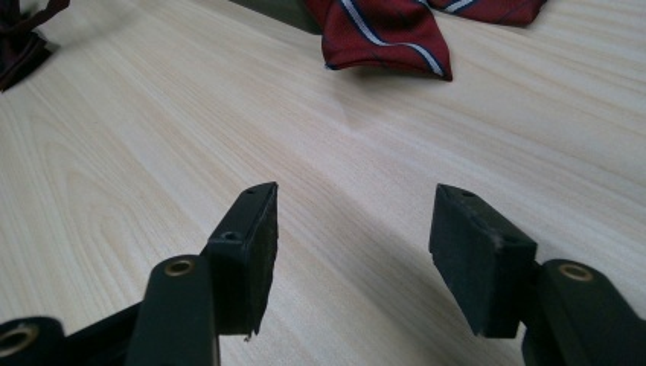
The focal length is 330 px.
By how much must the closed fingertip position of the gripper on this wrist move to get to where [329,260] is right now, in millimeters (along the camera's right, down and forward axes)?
(-6, 26, 26)

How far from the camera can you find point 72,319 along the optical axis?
0.526ft

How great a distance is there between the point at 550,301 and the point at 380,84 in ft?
0.429

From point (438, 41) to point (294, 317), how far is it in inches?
5.69

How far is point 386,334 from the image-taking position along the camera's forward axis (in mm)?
120

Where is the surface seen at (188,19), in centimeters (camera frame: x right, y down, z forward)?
(-9.9, -12.1, 24.2)

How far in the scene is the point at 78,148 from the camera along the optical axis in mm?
215

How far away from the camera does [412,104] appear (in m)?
0.158

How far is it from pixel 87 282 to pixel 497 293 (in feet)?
0.611

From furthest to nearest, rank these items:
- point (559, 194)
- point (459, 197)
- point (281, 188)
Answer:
point (281, 188) → point (559, 194) → point (459, 197)

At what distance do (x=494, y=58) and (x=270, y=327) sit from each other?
157 millimetres

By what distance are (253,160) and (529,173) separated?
0.408ft

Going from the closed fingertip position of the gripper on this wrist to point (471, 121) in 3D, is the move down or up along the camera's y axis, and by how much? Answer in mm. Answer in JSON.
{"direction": "up", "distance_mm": 34}

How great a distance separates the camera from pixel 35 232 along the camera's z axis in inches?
7.60

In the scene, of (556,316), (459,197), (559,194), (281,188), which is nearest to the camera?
(556,316)

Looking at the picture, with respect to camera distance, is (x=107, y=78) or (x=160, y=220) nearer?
(x=160, y=220)

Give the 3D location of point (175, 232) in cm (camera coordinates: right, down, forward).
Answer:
(-7.3, 2.5, 16.5)

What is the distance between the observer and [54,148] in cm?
22.3

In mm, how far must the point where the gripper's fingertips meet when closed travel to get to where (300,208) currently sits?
44

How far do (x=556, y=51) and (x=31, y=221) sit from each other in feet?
0.978

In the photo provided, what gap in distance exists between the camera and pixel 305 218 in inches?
5.87

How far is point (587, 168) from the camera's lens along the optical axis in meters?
0.125

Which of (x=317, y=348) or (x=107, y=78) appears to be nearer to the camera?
(x=317, y=348)

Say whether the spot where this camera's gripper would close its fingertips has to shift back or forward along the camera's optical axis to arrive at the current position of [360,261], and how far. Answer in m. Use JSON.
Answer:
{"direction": "forward", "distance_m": 0.022}

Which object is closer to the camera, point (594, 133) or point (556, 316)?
point (556, 316)

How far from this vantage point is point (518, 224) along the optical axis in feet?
0.405

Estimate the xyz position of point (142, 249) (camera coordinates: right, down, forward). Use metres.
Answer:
(-0.091, 0.034, 0.167)
